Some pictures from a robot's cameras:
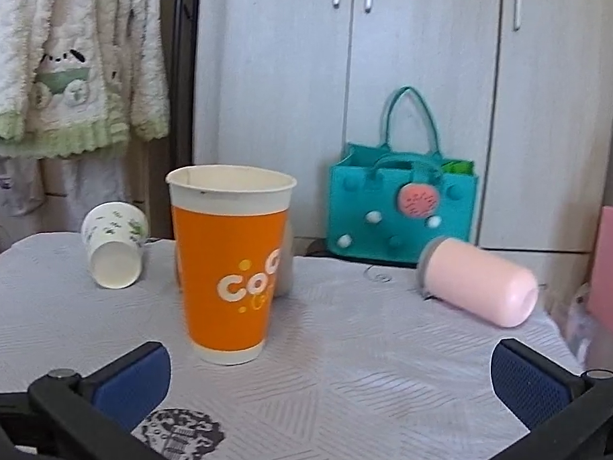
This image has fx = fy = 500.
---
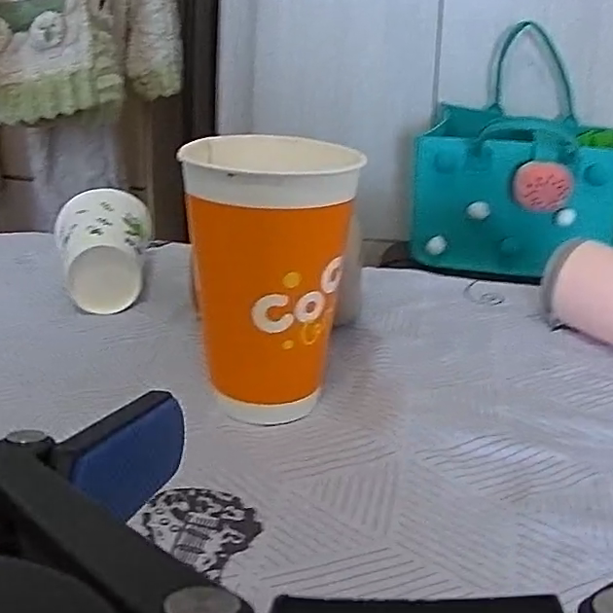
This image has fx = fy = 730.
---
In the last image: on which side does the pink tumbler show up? Right.
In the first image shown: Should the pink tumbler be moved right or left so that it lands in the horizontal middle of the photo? Left.
